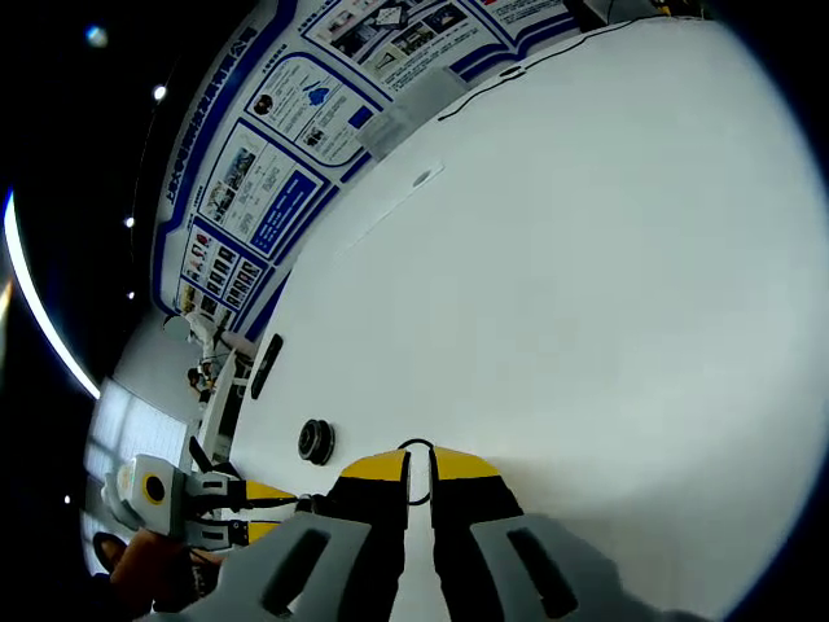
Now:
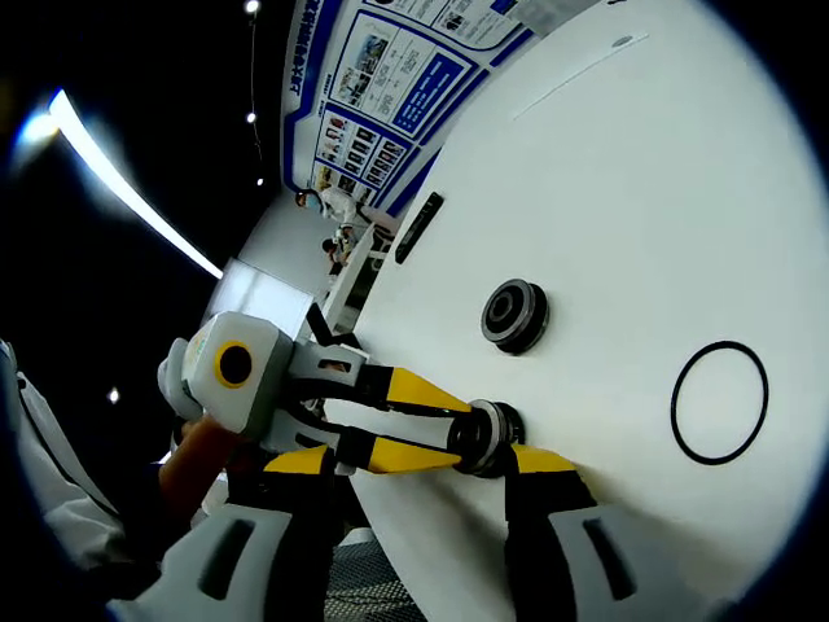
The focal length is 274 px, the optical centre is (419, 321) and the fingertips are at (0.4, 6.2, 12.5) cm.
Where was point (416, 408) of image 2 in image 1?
[265, 502]
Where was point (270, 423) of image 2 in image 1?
[183, 527]
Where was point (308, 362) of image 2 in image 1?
[196, 485]
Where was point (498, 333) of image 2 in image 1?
[305, 454]
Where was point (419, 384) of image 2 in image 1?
[263, 487]
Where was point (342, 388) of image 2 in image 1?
[220, 497]
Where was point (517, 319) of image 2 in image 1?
[313, 444]
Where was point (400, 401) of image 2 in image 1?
[255, 498]
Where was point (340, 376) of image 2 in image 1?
[217, 490]
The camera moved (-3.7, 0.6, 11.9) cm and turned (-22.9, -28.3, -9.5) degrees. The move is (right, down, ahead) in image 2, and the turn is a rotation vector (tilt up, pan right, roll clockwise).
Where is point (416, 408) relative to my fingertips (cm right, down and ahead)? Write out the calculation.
Same point in image 1: (265, 502)
Lens distortion: too large to triangulate
Estimated depth: about 14.4 cm
Right of the camera: about -0.2 cm
Down from the camera: about 4.8 cm
Offset = (right, down, depth) - fingertips = (-0.2, 4.8, 14.4) - (0.4, 6.2, 12.5) = (-0.6, -1.4, 1.9) cm
If I closed now, would that point be between the fingertips? no
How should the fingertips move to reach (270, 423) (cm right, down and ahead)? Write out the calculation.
Same point in image 1: (183, 527)
Lens distortion: too large to triangulate
Estimated depth: about 15.3 cm
Right of the camera: about -9.9 cm
Down from the camera: about 6.7 cm
Offset = (right, down, depth) - fingertips = (-9.9, 6.7, 15.3) - (0.4, 6.2, 12.5) = (-10.3, 0.5, 2.8) cm
If I closed now, would that point be between the fingertips? no
